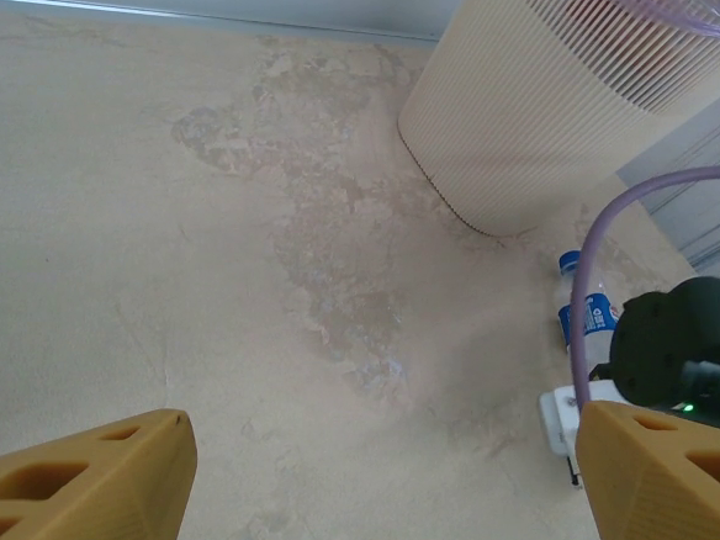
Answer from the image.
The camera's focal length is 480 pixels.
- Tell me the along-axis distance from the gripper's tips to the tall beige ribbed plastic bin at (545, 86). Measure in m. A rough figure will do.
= 0.35
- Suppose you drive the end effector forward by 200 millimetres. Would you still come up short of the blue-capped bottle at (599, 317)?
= yes
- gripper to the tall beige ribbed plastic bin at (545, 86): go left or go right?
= right
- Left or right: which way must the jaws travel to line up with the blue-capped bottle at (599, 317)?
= right
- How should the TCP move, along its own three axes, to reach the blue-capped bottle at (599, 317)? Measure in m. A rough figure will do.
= right by 0.21, down by 0.18, forward by 0.31
